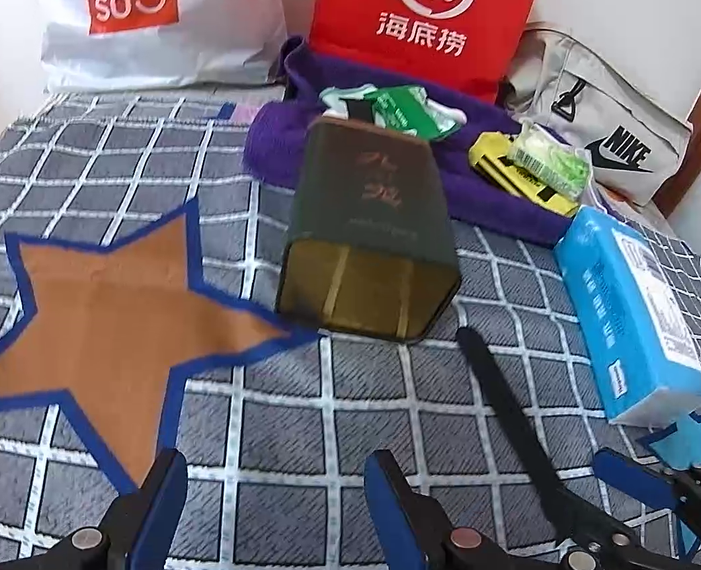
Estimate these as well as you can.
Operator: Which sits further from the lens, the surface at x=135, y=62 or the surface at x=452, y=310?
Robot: the surface at x=135, y=62
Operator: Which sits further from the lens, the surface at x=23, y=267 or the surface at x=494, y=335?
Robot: the surface at x=494, y=335
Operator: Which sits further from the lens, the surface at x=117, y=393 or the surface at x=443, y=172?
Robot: the surface at x=443, y=172
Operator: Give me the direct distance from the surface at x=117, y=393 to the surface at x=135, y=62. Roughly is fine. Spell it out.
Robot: three hundred eighteen millimetres
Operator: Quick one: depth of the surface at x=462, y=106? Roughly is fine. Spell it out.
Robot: four hundred thirty-five millimetres
